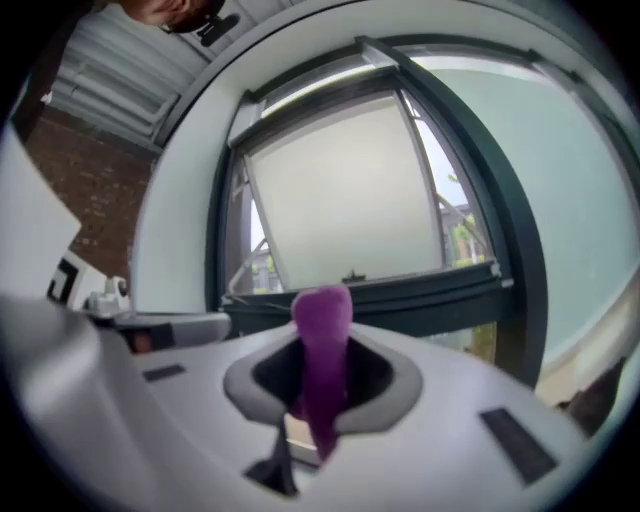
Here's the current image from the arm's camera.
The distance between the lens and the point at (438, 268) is 514 mm.
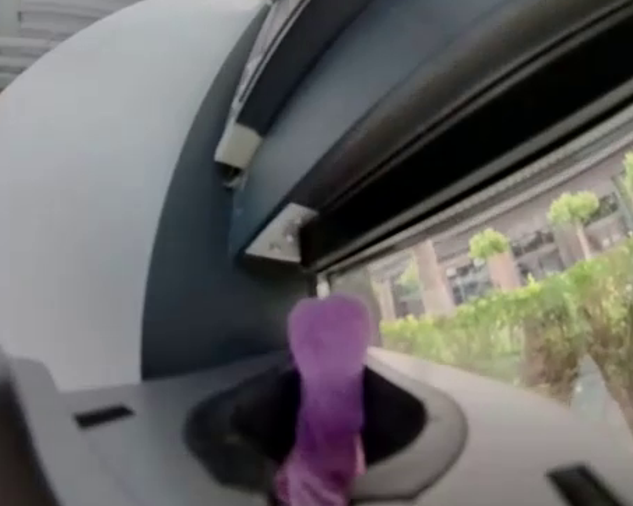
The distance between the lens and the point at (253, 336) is 121 mm.
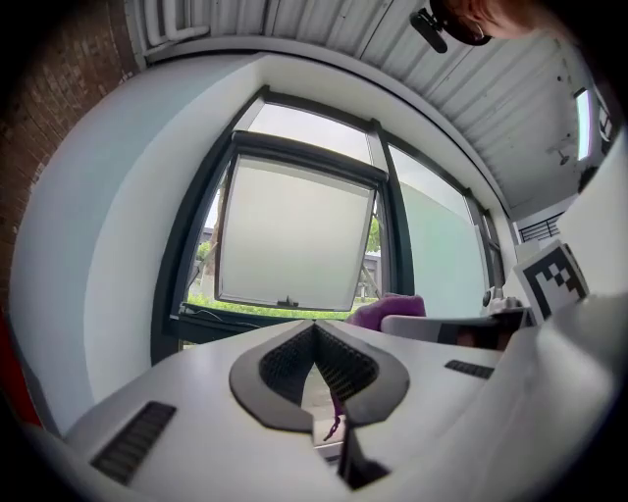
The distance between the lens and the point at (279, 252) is 747 mm.
